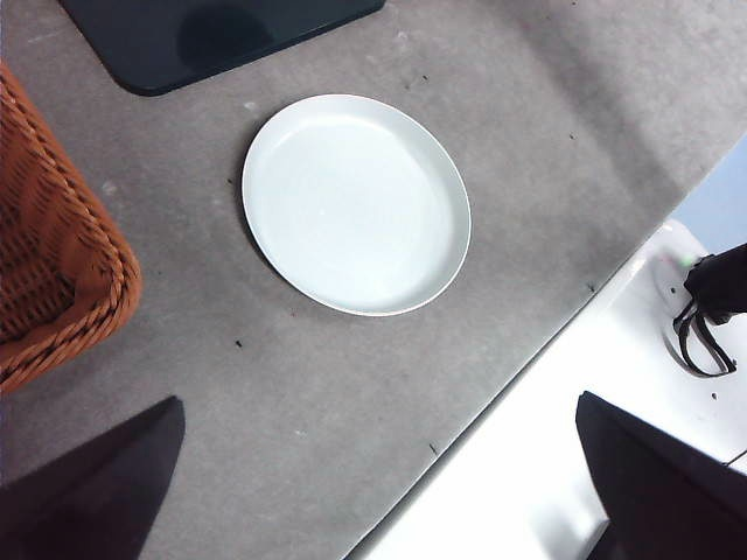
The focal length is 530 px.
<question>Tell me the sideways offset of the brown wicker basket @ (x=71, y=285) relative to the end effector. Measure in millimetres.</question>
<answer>190 to the left</answer>
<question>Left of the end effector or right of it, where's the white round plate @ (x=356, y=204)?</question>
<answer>left</answer>
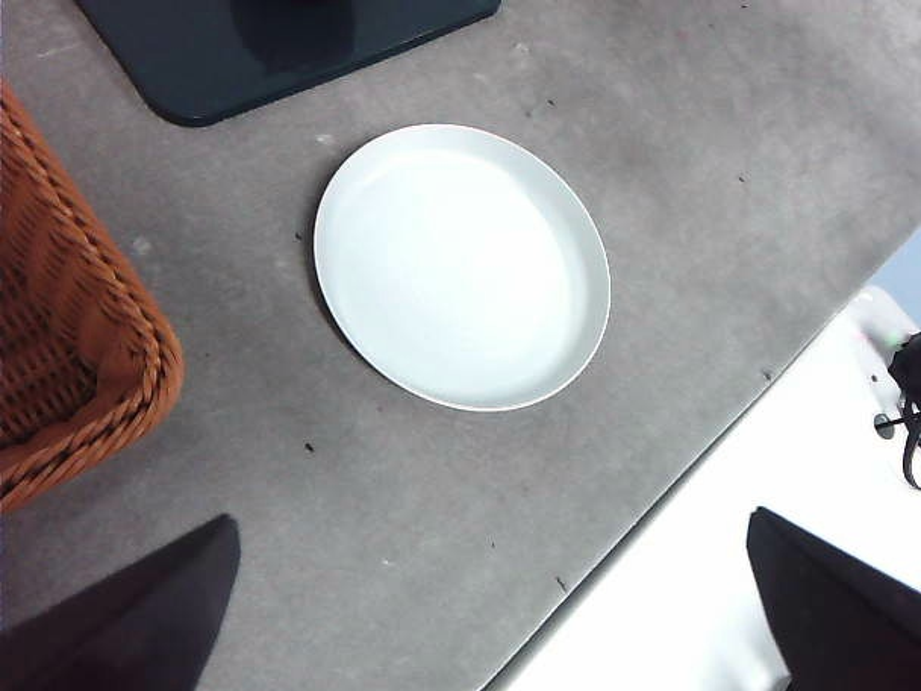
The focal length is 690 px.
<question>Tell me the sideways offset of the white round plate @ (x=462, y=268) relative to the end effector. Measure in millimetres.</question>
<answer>22 to the left</answer>
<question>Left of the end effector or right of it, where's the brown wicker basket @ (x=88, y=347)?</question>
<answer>left</answer>
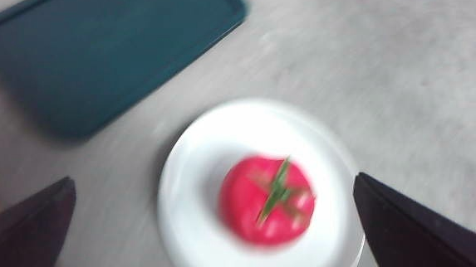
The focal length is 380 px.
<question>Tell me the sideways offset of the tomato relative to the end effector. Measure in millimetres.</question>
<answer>36 to the right</answer>
